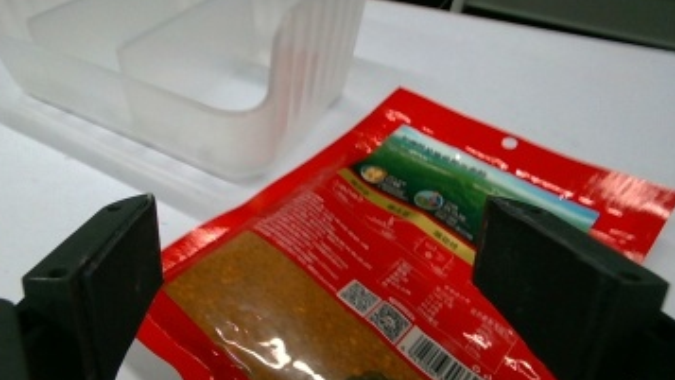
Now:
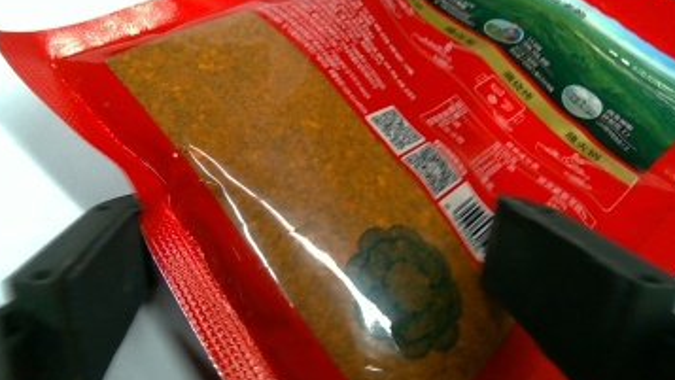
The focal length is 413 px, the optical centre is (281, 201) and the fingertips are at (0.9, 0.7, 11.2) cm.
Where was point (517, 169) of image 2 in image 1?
[454, 305]
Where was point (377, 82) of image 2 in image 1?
[342, 264]
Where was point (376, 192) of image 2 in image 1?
[350, 350]
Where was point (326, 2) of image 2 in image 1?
[299, 212]
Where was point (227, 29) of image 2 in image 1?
[236, 249]
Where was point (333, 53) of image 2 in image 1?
[308, 251]
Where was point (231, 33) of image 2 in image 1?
[239, 251]
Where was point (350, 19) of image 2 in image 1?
[317, 221]
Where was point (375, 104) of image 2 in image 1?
[342, 282]
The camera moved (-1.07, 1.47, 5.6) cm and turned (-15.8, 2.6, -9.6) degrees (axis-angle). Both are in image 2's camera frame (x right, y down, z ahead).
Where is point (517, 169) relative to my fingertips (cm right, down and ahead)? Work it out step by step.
Match in image 1: (454, 305)
Lens distortion: small
With the camera's turn undone = (454, 305) rotated by (15.8, -2.6, 9.6) degrees = (417, 213)
Shift in x = 417 - 517 = -100 px
Pixels from centre = 417 - 281 = 136 px
Depth = (focal length × move right - pixels from centre × move ahead) / shift = (413 × (-1.07) - 136 × 5.6) / (-100) = (-441.91 - 761.6) / (-100) = -1203.51 / (-100) = 12.0 cm
Right of the camera = (x - centre x) × depth / focal length = (517 - 281) × 12.0 / 413 = 6.9 cm
Down from the camera = (y - centre y) × depth / focal length = (169 - 201) × 12.0 / 413 = -0.9 cm
From the fingertips = (right, down, depth) - fingertips = (6.9, -0.9, 12.0) - (0.9, 0.7, 11.2) = (6.0, -1.6, 0.8) cm
Would closing now pinch that exact spot? no
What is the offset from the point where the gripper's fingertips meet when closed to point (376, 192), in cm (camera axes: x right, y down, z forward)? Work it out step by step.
Match in image 1: (350, 350)
Lens distortion: small
With the camera's turn undone = (350, 350) rotated by (15.8, -2.6, 9.6) degrees = (312, 237)
Shift in x = 312 - 376 = -64 px
Pixels from centre = 312 - 281 = 31 px
Depth = (focal length × move right - pixels from centre × move ahead) / shift = (413 × (-1.07) - 31 × 5.6) / (-64) = (-441.91 - 173.6) / (-64) = -615.51 / (-64) = 9.6 cm
Right of the camera = (x - centre x) × depth / focal length = (376 - 281) × 9.6 / 413 = 2.2 cm
Down from the camera = (y - centre y) × depth / focal length = (192 - 201) × 9.6 / 413 = -0.2 cm
From the fingertips = (right, down, depth) - fingertips = (2.2, -0.2, 9.6) - (0.9, 0.7, 11.2) = (1.3, -0.9, -1.6) cm
Would closing now pinch that exact spot? maybe
